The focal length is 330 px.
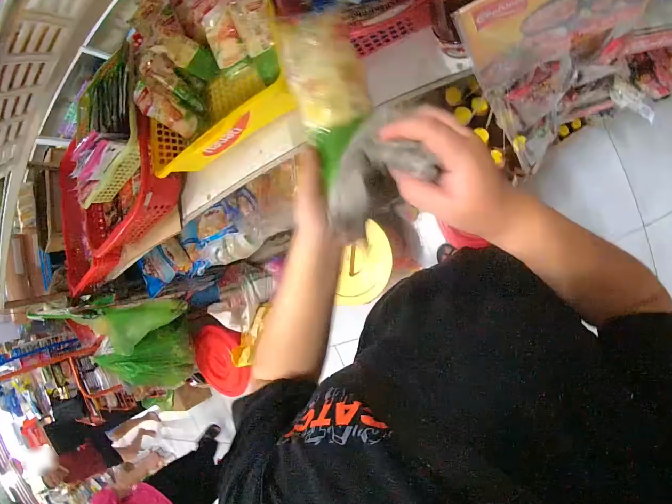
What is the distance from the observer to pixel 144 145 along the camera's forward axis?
0.468 metres

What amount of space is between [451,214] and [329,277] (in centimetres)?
16.3

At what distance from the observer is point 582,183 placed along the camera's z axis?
1.062 meters

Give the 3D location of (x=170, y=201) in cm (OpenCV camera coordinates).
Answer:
(-31.5, -9.0, 55.4)

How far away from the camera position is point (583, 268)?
0.227 metres

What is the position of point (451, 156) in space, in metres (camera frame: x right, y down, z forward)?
(0.078, -0.066, 0.210)

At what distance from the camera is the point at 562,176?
1.109 meters

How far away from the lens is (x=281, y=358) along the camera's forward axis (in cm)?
36.5

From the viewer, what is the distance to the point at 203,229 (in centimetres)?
91.8

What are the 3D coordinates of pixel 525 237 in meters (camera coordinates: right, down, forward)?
(0.151, -0.012, 0.231)

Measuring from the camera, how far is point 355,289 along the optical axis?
3.579 feet

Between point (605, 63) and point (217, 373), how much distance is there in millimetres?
1637

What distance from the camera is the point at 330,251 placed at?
1.118 feet

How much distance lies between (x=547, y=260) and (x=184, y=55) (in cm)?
62.1

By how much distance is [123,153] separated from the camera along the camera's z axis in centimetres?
45.7
